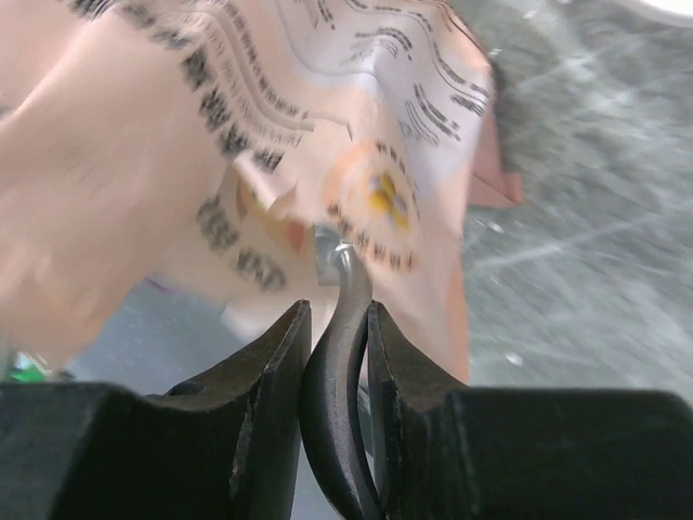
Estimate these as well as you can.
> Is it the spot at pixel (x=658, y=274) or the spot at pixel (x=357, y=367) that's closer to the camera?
The spot at pixel (x=357, y=367)
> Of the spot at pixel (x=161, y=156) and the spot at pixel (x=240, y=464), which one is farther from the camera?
The spot at pixel (x=161, y=156)
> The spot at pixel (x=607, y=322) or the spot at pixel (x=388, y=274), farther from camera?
The spot at pixel (x=607, y=322)
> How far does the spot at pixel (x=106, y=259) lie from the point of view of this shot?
Approximately 0.113 metres
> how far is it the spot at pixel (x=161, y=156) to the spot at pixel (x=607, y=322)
Approximately 0.295 metres
